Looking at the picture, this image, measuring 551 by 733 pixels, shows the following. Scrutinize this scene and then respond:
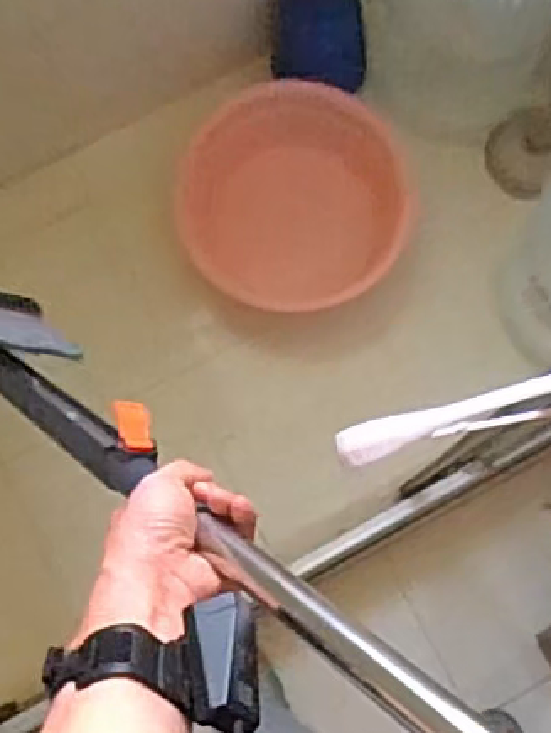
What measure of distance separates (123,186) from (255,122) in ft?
0.722

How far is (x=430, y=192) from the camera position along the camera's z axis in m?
1.545

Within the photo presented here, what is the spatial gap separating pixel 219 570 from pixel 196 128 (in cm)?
104.4

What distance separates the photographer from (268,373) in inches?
62.06

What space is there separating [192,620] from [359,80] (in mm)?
1171

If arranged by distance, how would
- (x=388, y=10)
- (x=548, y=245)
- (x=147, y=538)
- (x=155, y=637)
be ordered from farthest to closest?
1. (x=388, y=10)
2. (x=548, y=245)
3. (x=147, y=538)
4. (x=155, y=637)

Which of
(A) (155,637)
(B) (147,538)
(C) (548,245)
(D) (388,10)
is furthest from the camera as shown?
(D) (388,10)

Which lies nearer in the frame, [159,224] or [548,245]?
[548,245]

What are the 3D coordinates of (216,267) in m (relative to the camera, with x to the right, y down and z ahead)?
(-0.089, -0.150, 1.537)

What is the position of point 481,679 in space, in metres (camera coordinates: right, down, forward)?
(0.331, 0.504, 1.469)

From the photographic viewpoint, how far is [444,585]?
4.858 ft

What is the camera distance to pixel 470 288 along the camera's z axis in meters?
1.573

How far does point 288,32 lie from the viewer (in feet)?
4.793

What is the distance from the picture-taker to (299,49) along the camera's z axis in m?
1.472

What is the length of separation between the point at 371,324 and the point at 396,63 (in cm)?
38.9

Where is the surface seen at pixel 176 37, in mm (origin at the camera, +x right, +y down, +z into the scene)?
(-134, -450, 1428)

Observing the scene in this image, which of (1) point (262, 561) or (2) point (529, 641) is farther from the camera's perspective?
(2) point (529, 641)

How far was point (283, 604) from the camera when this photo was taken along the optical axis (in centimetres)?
49.8

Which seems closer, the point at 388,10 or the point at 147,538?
the point at 147,538

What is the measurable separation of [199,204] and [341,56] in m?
0.299

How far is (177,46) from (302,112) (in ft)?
0.663

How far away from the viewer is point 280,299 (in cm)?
156.2

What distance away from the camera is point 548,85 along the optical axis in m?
1.483
